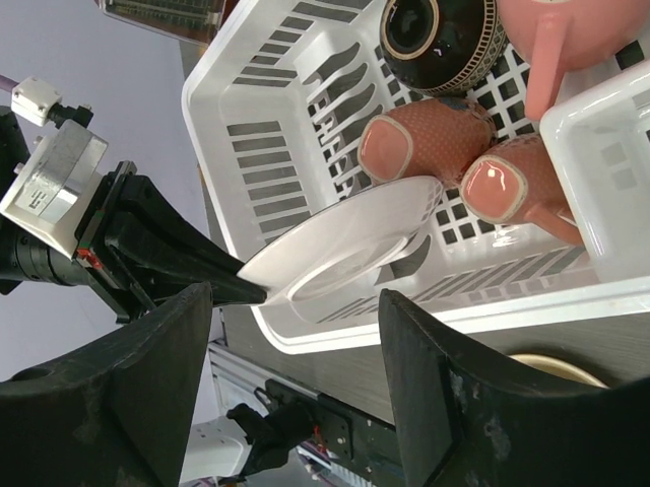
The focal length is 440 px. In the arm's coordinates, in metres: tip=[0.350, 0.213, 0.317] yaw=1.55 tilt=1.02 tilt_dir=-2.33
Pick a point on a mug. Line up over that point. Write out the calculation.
Mug: pixel (512, 193)
Spot straight below the gripper: (559, 213)
Offset right in the picture ≈ -0.021 m
Offset up in the picture ≈ 0.014 m
Picture right, in the arm's axes = (cos(yaw), sin(yaw)) = (cos(1.55), sin(1.55)) = (0.021, 1.000)
Picture up, in the arm's axes = (-sin(yaw), cos(yaw)) = (-1.000, 0.021)
Move = offset right * picture right + offset up * picture up = -0.021 * (0.021, 1.000) + 0.014 * (-1.000, 0.021) = (-0.014, -0.021) m
New position = tip + move = (0.350, 0.213) + (-0.014, -0.021) = (0.336, 0.192) m
Length of the move = sqrt((-0.014)^2 + (-0.021)^2) = 0.025 m
Lined up already (within 0.02 m)? 0.025 >= 0.02, so no
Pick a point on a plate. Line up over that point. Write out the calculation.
Plate: pixel (360, 233)
Spot straight below the gripper: (559, 213)
Offset right in the picture ≈ -0.088 m
Offset up in the picture ≈ -0.017 m
Picture right, in the arm's axes = (cos(yaw), sin(yaw)) = (cos(1.55), sin(1.55)) = (0.021, 1.000)
Picture up, in the arm's axes = (-sin(yaw), cos(yaw)) = (-1.000, 0.021)
Move = offset right * picture right + offset up * picture up = -0.088 * (0.021, 1.000) + (-0.017) * (-1.000, 0.021) = (0.015, -0.088) m
New position = tip + move = (0.350, 0.213) + (0.015, -0.088) = (0.365, 0.125) m
Length of the move = sqrt(0.015^2 + (-0.088)^2) = 0.089 m
Lined up already (within 0.02 m)? 0.089 >= 0.02, so no
